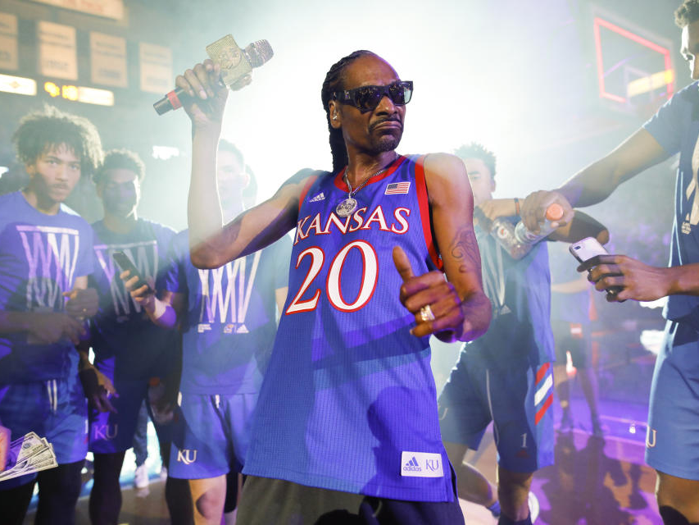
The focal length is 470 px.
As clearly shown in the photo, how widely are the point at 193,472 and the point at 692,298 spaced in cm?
270

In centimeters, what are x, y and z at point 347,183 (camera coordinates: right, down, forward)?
(-1, -27, 162)

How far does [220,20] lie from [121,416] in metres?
4.90

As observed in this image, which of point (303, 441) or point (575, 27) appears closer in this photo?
point (303, 441)

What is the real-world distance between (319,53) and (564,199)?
387 centimetres

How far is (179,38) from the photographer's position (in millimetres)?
6782

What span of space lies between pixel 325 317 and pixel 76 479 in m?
2.50

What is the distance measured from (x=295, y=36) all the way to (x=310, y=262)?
183 inches

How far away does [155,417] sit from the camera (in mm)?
3342

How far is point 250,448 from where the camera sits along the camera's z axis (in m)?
1.31

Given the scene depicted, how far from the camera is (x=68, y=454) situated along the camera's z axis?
2833 millimetres

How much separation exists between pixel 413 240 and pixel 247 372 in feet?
6.12

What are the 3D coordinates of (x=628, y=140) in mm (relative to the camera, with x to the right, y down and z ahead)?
(1451, -632, 2486)

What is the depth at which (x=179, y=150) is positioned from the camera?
24.5ft

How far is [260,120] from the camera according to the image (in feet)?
17.3

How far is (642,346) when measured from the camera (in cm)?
780

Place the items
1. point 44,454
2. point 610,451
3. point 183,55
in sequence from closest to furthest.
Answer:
point 44,454, point 610,451, point 183,55

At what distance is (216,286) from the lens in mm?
2984

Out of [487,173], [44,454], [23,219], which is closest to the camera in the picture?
[44,454]

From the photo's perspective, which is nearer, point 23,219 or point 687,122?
point 687,122

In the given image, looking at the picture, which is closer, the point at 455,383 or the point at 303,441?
the point at 303,441

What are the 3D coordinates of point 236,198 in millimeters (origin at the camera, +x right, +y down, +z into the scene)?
(-816, -457, 3366)

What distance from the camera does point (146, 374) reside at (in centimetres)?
336
